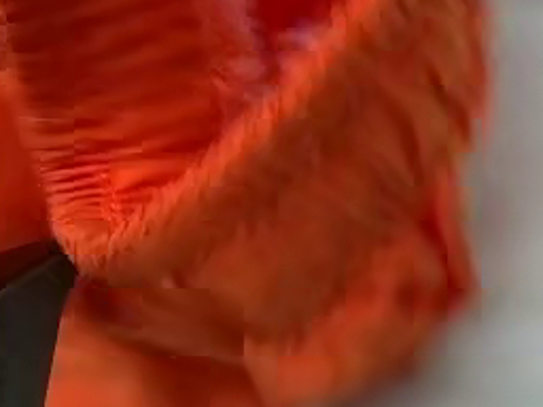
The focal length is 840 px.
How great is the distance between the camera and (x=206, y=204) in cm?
8.2

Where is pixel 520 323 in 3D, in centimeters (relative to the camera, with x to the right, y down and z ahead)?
(3.7, 1.8, 12.4)

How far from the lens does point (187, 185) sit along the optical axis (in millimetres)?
82

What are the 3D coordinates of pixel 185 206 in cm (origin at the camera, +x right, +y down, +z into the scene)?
(-0.8, 0.0, 8.2)

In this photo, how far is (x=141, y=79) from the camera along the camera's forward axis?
9.1 centimetres

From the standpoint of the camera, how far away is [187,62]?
0.091 m

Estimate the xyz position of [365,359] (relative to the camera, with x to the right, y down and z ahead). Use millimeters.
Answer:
(13, 21, 113)

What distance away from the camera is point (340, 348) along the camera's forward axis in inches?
4.35

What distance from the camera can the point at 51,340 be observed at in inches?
3.35

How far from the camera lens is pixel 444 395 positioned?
12.3 centimetres

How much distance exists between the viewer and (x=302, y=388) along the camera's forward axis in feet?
0.374

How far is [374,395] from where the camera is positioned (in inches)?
4.95

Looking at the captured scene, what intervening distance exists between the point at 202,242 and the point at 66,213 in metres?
0.016
